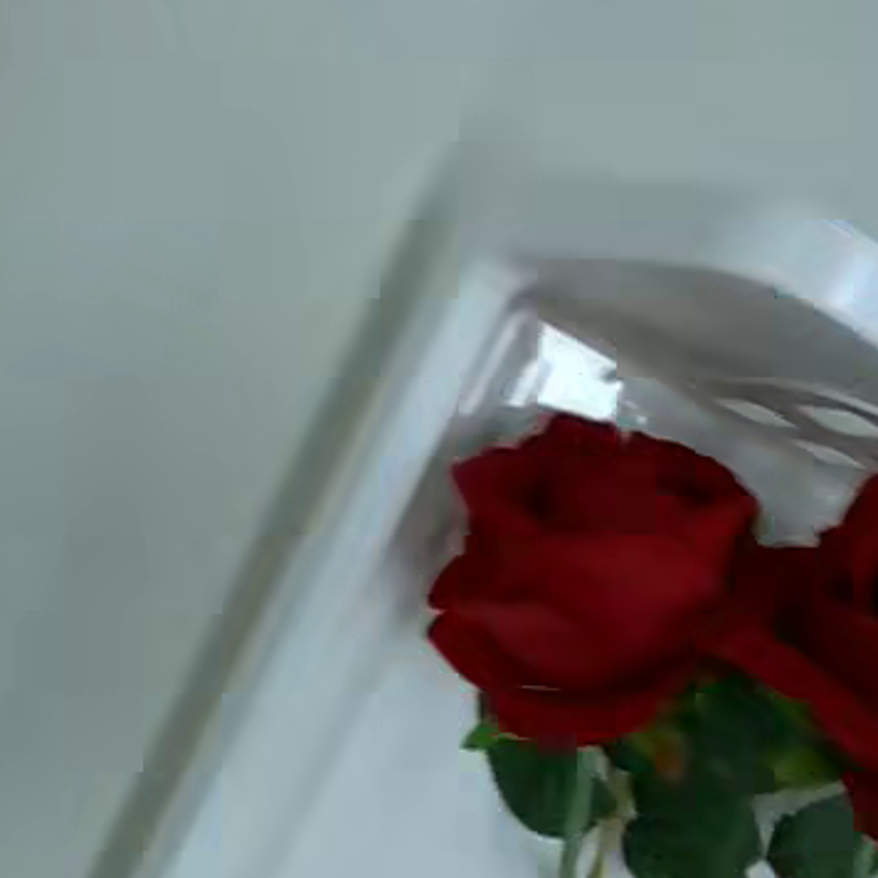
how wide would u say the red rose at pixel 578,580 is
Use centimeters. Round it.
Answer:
around 6 centimeters
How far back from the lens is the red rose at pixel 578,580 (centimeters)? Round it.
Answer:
around 20 centimeters
